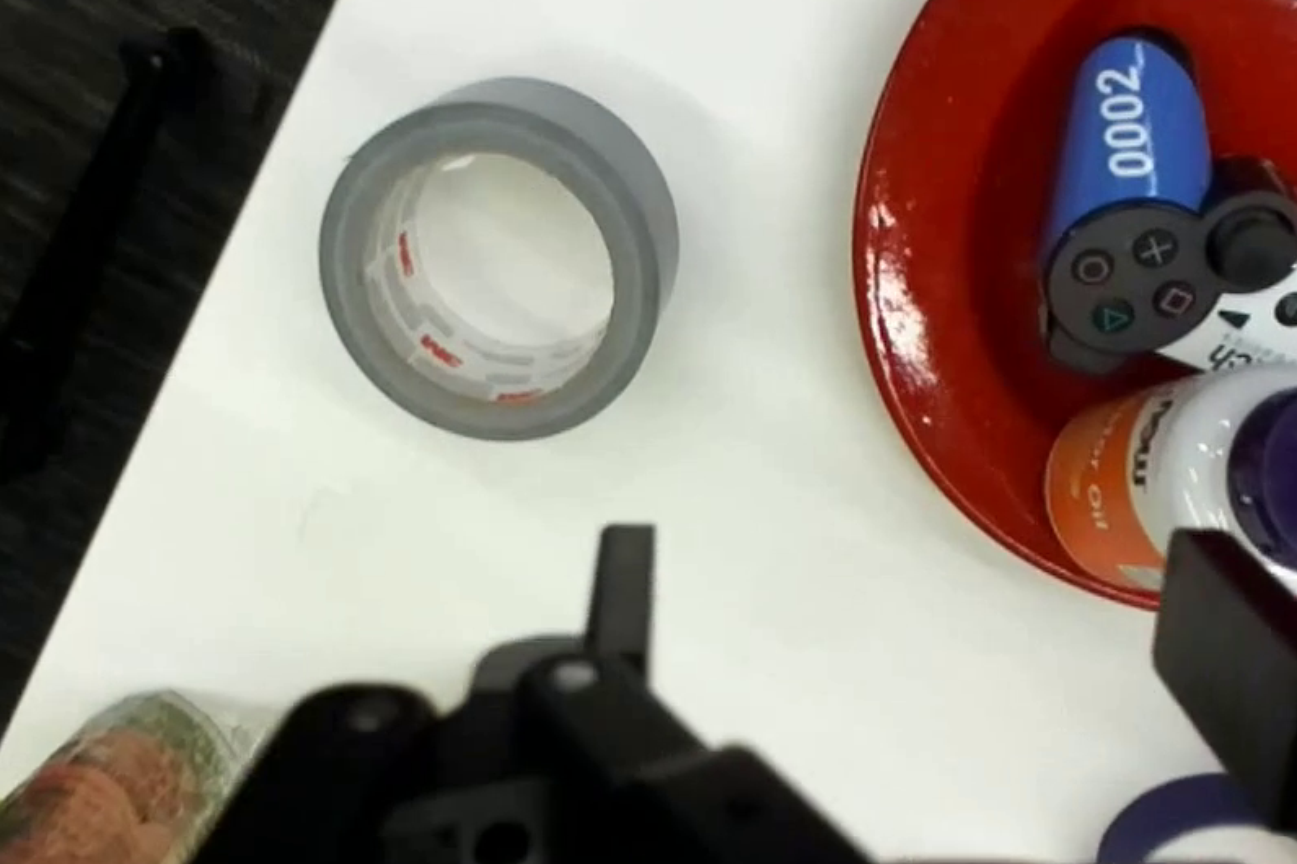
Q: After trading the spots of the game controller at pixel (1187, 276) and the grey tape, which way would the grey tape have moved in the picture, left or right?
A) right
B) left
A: A) right
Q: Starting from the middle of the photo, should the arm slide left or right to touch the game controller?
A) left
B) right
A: B) right
